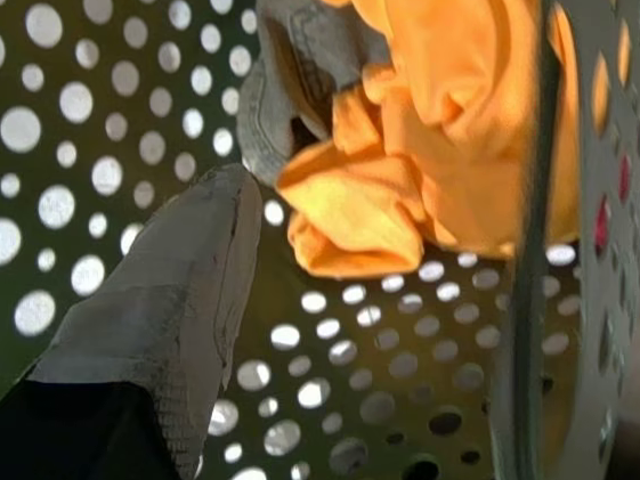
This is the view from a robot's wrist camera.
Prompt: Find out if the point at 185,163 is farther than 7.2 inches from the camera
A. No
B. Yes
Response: B

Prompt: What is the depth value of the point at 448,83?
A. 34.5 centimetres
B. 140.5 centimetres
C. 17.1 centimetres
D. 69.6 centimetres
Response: A

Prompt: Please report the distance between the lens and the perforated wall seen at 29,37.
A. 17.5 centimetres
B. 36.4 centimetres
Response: B

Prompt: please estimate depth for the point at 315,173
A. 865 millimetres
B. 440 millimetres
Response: B

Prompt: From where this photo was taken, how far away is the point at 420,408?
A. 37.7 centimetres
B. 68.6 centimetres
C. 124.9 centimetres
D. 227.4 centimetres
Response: A

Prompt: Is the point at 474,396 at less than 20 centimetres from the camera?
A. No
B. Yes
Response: A

